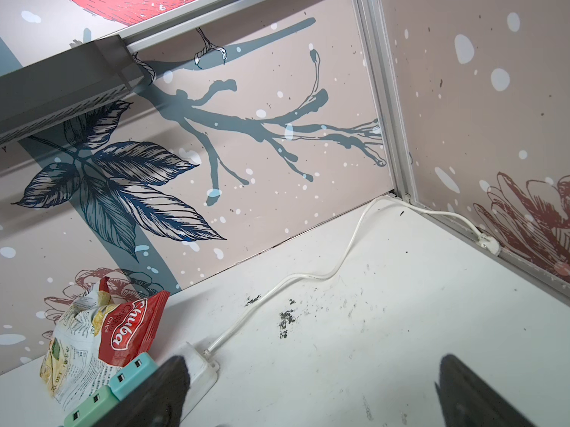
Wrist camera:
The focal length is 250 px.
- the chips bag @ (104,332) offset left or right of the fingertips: 30.1cm left.
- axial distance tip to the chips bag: 20.4cm.
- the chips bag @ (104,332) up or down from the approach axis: Down.
